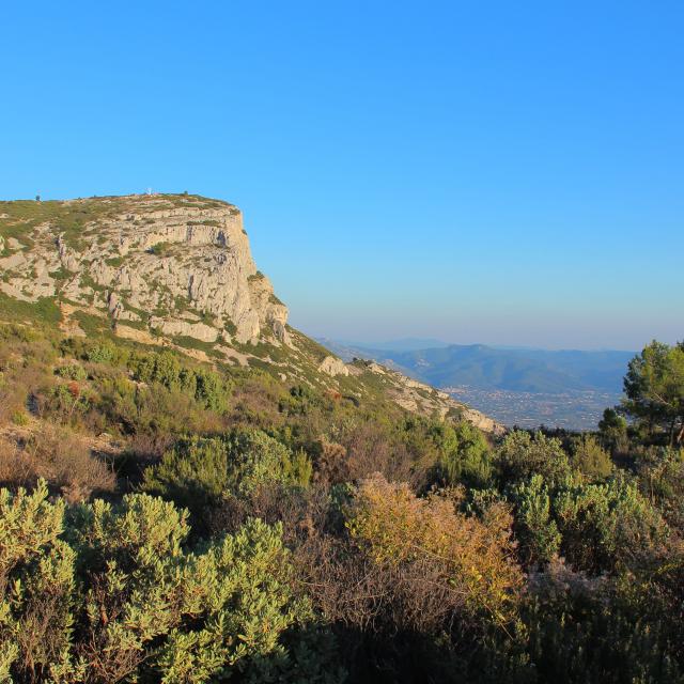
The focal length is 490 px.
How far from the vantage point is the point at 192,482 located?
6375 mm

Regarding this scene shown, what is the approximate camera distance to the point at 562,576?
419 cm

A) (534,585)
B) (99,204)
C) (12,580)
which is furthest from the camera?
(99,204)

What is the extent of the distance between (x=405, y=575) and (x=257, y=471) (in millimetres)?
3253

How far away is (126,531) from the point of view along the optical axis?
367cm

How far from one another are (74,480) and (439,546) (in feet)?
15.8

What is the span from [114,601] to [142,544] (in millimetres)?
530

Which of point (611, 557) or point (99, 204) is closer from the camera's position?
point (611, 557)

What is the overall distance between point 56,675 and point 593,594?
3682 millimetres

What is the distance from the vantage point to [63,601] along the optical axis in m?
3.14

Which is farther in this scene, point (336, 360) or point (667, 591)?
point (336, 360)

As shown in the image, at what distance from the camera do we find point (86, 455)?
7.20 meters

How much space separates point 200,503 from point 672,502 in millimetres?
6096

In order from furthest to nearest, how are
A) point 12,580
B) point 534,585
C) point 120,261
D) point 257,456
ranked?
point 120,261
point 257,456
point 534,585
point 12,580

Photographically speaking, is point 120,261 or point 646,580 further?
point 120,261

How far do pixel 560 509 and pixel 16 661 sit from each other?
5.09 m

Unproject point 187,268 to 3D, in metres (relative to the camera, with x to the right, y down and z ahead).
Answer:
(-19.89, -9.43, 62.62)

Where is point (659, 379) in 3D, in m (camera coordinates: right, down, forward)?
(11.63, 1.39, 17.78)

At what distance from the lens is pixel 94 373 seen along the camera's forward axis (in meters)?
13.4

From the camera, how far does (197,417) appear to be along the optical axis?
1073cm

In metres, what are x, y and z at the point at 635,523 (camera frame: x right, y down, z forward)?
(2.95, 1.82, 4.88)

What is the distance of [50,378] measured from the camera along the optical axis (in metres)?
12.0

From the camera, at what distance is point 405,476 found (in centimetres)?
754
